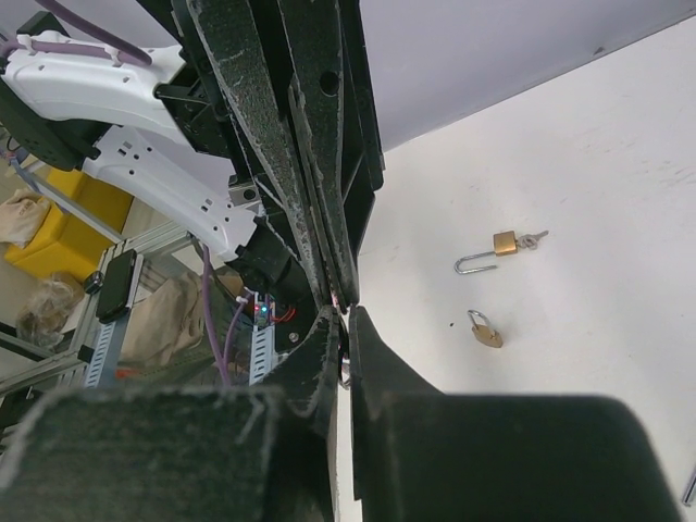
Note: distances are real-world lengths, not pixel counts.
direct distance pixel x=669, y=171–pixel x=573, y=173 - 103 millimeters
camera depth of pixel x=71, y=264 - 2429 millimeters
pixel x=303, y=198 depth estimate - 150 millimeters
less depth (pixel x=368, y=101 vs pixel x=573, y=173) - pixel x=368, y=101
